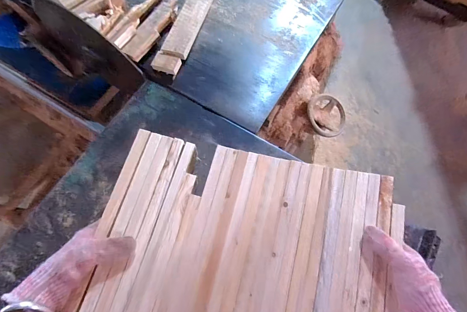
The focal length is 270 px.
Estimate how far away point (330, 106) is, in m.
0.584
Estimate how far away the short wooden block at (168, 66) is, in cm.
52.9
